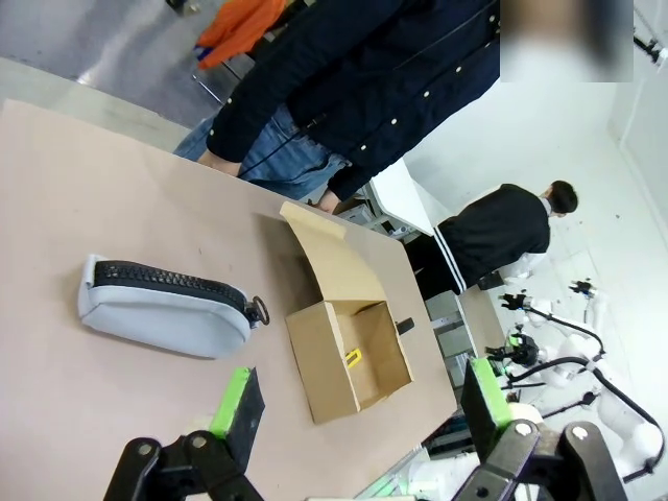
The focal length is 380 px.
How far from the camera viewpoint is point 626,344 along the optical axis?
8.245 ft

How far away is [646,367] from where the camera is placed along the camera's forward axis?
235.4cm

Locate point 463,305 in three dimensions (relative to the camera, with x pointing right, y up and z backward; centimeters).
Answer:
(72.3, -27.6, -202.2)

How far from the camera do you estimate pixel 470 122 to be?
2.39 m

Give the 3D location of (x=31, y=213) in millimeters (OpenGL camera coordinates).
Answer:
(-336, 47, -323)

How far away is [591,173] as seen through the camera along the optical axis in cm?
289.9

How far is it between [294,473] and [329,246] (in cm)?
40.7

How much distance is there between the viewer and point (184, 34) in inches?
86.99

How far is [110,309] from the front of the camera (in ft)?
1.06

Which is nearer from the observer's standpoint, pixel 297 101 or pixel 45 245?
pixel 45 245

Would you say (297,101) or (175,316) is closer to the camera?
(175,316)

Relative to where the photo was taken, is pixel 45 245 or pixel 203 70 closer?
pixel 45 245

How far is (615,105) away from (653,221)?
1.08m

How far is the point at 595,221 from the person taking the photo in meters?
2.86

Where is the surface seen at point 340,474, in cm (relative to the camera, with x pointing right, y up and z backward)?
(1.0, -36.5, -56.0)

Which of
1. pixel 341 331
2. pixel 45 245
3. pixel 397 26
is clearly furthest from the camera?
pixel 341 331

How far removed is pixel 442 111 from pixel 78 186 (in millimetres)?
695

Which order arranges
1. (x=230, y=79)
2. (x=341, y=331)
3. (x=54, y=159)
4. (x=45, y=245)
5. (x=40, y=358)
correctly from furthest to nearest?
(x=230, y=79)
(x=341, y=331)
(x=54, y=159)
(x=45, y=245)
(x=40, y=358)

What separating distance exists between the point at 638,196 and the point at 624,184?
0.18m

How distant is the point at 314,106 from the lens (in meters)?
0.68

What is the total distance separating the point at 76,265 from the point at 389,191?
47.25 inches

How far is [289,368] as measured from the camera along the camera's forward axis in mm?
582

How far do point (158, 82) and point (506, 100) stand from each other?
2214mm
